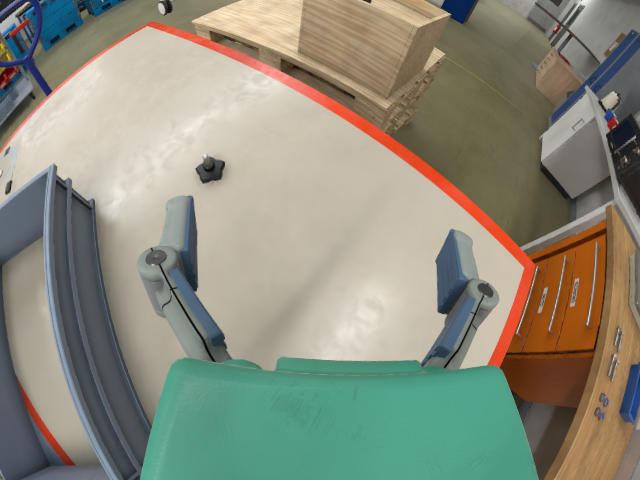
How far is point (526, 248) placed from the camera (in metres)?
1.39

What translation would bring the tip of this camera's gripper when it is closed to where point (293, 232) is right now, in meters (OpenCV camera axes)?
(-0.037, -0.005, 0.214)

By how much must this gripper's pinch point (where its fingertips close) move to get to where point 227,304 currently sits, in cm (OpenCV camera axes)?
(-11.4, 8.2, 17.3)

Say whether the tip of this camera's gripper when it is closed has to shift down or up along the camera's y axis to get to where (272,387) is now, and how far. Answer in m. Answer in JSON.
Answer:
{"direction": "down", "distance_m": 0.029}

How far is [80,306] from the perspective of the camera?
214 millimetres

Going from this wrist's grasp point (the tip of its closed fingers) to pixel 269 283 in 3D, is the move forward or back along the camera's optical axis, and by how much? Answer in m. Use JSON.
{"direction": "forward", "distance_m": 0.189}

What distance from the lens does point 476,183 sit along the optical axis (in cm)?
158.8

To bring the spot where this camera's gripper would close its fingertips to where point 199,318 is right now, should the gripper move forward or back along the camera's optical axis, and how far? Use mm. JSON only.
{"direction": "back", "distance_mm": 64}

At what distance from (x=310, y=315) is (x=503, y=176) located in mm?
2060

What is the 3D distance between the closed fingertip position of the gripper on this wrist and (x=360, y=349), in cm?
22.9

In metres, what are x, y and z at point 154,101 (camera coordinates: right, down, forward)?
(-0.316, -0.264, 0.389)

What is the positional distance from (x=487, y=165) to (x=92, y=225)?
2.19 m

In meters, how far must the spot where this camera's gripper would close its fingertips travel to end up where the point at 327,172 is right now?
0.27

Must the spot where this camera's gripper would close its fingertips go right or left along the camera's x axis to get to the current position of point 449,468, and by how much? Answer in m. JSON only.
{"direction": "right", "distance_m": 0.019}

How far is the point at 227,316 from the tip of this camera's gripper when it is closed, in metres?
0.23

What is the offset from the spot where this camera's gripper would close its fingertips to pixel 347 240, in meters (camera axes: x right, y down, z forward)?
(0.034, 0.005, 0.220)

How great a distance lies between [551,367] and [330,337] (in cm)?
101.2

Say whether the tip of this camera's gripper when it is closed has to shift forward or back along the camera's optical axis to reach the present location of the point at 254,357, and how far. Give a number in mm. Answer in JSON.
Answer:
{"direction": "forward", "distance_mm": 157}

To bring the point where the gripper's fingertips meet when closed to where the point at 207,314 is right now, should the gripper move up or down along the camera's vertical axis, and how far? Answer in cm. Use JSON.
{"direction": "down", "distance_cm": 2.5}

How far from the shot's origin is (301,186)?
0.36m
